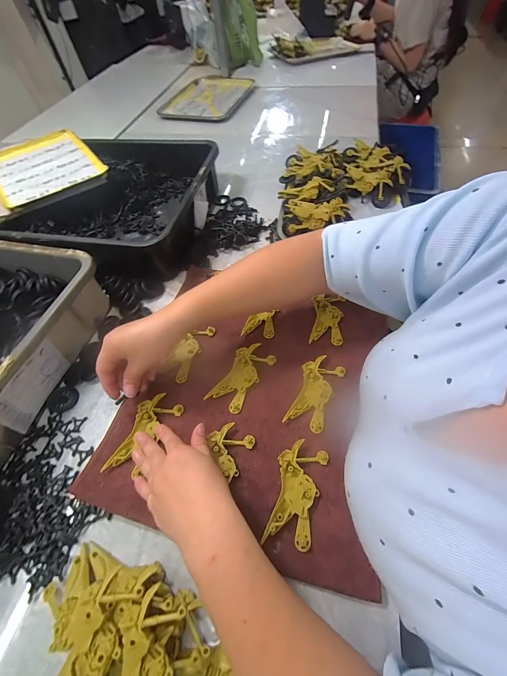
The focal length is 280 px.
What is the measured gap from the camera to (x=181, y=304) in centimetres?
33.6

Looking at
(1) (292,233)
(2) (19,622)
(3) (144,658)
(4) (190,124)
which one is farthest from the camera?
(4) (190,124)

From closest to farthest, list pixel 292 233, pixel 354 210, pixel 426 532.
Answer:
pixel 426 532 → pixel 292 233 → pixel 354 210

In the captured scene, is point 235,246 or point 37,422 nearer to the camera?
point 37,422

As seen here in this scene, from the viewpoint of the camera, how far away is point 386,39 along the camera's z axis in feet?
4.075

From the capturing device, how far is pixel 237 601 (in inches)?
8.42

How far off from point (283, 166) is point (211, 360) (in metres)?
0.571

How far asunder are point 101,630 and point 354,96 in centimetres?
136.2

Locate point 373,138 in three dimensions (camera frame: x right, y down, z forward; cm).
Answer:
(34.7, -57.6, 77.5)

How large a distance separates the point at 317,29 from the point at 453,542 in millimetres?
2145

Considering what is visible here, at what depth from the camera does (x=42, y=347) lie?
1.253 ft

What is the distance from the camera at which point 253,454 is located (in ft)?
1.144

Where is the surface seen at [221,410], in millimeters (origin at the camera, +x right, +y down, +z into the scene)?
(-42, 96, 383)

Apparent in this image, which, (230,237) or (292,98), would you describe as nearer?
(230,237)

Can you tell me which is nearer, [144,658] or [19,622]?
[144,658]

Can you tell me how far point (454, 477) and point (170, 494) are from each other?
230 millimetres

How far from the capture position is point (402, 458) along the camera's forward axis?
0.233 m

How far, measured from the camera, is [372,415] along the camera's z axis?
28.5cm

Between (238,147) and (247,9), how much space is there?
0.770 metres

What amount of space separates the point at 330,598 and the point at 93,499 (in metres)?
0.268

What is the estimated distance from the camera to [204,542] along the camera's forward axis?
229 millimetres

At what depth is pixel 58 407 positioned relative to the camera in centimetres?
40.8

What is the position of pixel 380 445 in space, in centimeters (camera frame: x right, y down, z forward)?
(11.6, 9.7, 25.8)
